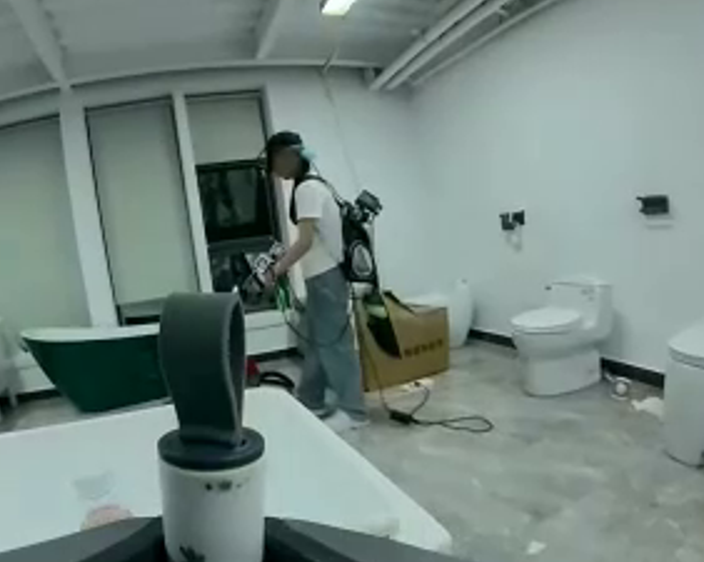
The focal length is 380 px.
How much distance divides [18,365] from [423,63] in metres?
4.271

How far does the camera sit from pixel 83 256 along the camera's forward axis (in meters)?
2.564

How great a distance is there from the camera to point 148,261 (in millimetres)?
2925

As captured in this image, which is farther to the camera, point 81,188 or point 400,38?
point 400,38

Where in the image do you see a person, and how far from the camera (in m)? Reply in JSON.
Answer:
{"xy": [308, 268], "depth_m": 1.850}

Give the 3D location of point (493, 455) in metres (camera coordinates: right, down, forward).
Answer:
(0.636, 0.718, 1.567)

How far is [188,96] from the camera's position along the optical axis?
115.41 inches

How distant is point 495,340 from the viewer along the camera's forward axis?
3.281m

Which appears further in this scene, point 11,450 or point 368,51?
point 368,51

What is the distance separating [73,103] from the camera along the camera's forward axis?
2.444 metres

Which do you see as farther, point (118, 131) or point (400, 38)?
point (400, 38)

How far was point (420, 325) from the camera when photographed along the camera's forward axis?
99.26 inches

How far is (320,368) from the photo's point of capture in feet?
6.725

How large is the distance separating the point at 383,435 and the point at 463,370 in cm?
105.4

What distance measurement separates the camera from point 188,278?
3085 mm

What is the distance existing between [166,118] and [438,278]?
2.932m

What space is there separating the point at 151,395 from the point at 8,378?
4.204 ft

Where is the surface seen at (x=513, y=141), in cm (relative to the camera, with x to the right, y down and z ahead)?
(123.1, -103.1, 286.8)
